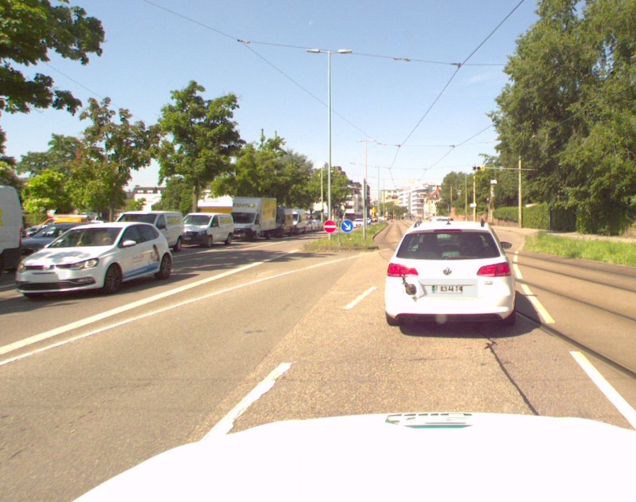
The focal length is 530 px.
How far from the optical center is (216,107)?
36.4 metres

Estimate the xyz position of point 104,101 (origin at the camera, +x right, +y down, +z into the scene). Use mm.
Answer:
(-9458, -6874, 26448)

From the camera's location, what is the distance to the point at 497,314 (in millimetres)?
5918

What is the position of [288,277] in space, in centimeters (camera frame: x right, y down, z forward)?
(-58, 61, 1334)

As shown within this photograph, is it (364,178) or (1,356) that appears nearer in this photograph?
(1,356)

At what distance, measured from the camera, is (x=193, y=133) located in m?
36.1

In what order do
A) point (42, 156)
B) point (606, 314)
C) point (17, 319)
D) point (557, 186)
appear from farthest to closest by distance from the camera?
1. point (42, 156)
2. point (557, 186)
3. point (17, 319)
4. point (606, 314)

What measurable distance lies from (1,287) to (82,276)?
404 centimetres

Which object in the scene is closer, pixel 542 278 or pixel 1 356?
pixel 1 356

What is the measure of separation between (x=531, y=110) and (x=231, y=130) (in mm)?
20845

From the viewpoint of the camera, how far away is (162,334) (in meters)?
7.35

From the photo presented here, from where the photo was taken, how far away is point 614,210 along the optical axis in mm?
31689

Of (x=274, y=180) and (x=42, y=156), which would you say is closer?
(x=274, y=180)

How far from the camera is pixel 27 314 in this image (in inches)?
382

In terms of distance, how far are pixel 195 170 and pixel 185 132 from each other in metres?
2.80

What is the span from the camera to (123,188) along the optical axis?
2757 centimetres

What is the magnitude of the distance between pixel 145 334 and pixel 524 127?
35.9 m

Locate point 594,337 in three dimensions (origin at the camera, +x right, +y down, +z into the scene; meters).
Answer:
(3.31, 1.04, 5.94)

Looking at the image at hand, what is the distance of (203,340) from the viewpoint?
7.01 m

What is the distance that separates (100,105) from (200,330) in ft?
72.5

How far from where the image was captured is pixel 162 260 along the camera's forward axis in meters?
14.0

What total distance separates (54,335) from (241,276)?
6.71m

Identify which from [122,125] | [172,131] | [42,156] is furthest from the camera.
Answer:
[42,156]
